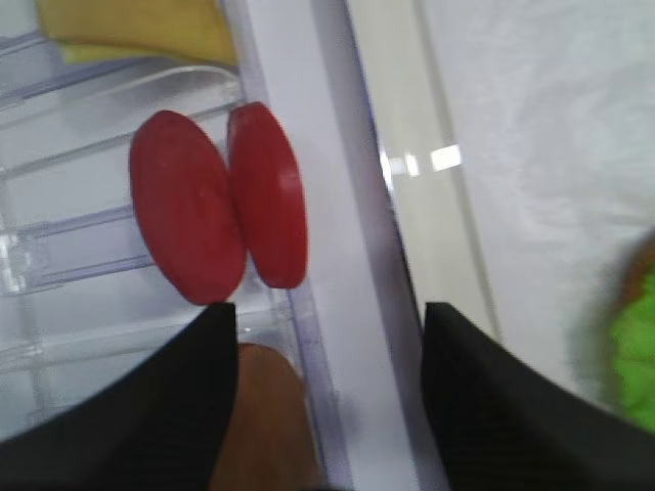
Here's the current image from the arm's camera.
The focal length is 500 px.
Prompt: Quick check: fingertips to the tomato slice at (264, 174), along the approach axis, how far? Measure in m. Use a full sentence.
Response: The gripper's remaining advance to be level with the tomato slice at (264, 174) is 0.081 meters.

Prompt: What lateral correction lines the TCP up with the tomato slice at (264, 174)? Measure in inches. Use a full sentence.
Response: The left/right gap between the gripper fingers and the tomato slice at (264, 174) measures 1.0 inches to the left.

